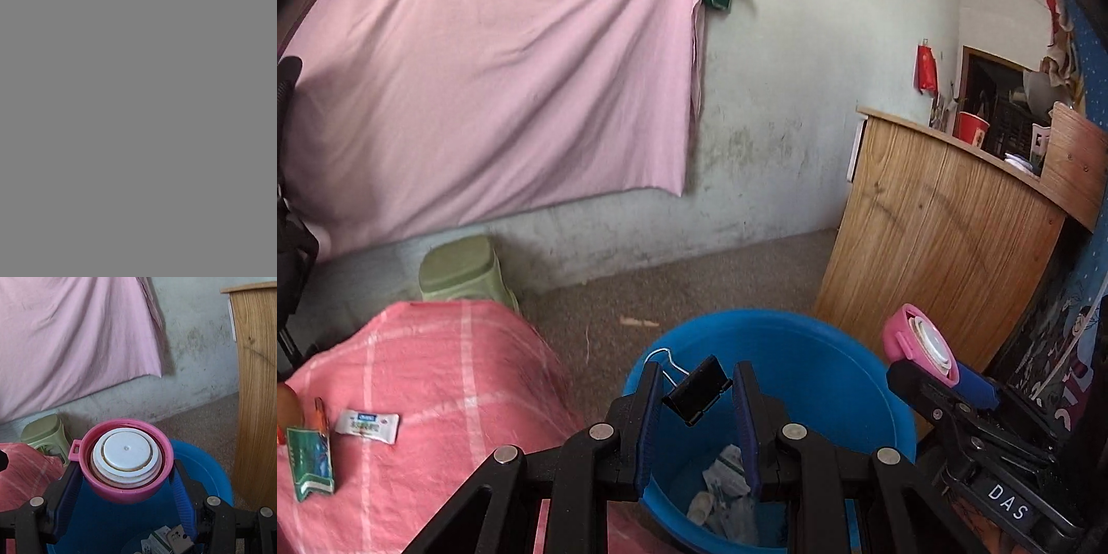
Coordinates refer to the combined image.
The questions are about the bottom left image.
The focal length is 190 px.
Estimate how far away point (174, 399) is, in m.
1.255
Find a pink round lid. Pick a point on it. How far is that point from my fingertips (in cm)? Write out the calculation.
Where the fingertips would meet: at (125, 469), depth: about 12.9 cm
Pink round lid: at (127, 492), depth: about 9.6 cm
Forward = object depth - fingertip depth = 9.6 - 12.9 = -3.3 cm
Right of the fingertips: about 0.1 cm
Down from the fingertips: about 0.4 cm
Total distance = sqrt(forward^2 + right^2 + down^2) = sqrt((-3.3)^2 + 0.1^2 + 0.4^2) = 3.3 cm
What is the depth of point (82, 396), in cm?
108.9
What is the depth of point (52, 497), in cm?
8.1
